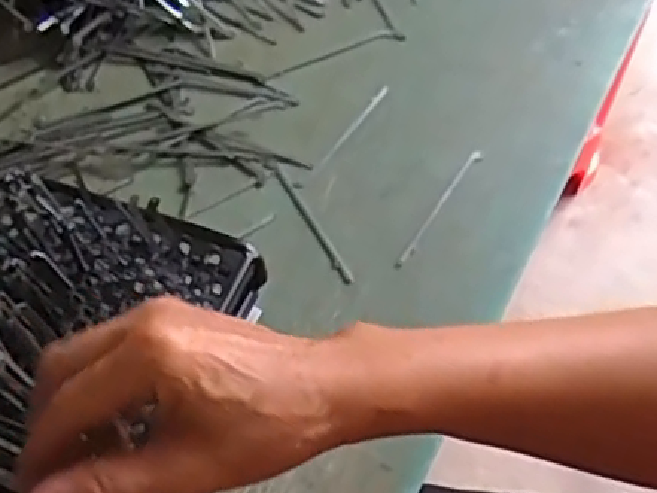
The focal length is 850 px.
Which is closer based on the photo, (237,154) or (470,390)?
(470,390)

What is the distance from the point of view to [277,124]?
601 mm

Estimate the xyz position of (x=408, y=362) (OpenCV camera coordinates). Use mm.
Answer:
(31, 45, 326)

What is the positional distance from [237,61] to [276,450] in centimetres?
40.0

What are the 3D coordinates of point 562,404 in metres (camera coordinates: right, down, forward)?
(0.092, 0.062, 0.335)

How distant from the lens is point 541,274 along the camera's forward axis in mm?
1293

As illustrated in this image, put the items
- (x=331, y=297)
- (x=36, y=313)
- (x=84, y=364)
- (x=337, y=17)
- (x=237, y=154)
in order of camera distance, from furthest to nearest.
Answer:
(x=337, y=17), (x=237, y=154), (x=331, y=297), (x=36, y=313), (x=84, y=364)

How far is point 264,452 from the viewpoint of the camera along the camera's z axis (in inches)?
11.82

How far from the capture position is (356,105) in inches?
24.45

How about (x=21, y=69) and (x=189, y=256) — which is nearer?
(x=189, y=256)

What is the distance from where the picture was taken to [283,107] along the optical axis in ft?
2.012

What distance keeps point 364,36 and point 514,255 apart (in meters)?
0.217

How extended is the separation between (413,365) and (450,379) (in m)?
0.015

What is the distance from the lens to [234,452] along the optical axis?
11.68 inches

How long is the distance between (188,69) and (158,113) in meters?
0.045

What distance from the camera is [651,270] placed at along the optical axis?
134.3 cm

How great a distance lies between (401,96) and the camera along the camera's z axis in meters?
0.629

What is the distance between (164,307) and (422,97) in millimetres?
369

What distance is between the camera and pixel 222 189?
0.573 m

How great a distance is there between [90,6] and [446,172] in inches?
11.37

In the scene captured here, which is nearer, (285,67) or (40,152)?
(40,152)

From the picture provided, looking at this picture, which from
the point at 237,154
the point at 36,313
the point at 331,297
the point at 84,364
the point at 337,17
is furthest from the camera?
the point at 337,17

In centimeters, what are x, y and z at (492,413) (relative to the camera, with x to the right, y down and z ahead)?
(6.4, 6.5, 33.0)
